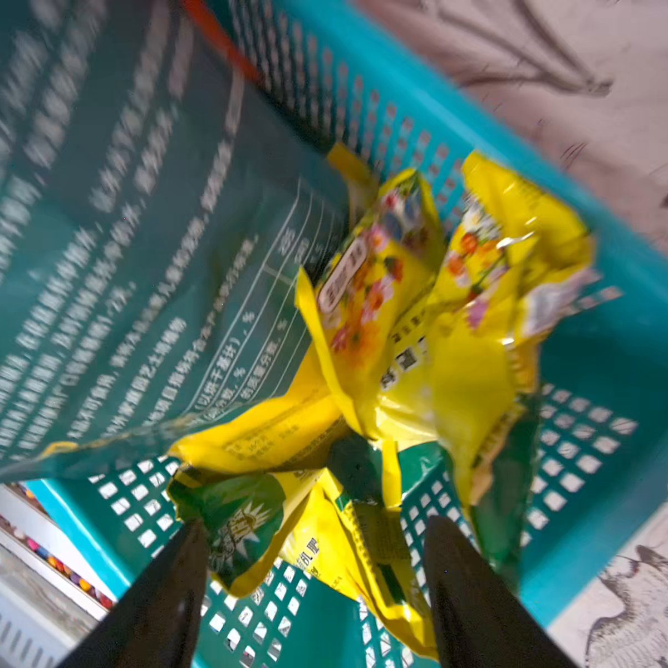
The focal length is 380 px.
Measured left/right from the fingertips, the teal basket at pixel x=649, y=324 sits 5.5 inches to the right.
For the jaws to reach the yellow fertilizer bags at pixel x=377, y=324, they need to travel 1.0 inches to the right, 0.5 inches up and 3.6 inches forward.
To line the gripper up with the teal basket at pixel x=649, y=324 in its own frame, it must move 0.7 inches up.
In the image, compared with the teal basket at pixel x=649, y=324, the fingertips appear lower.
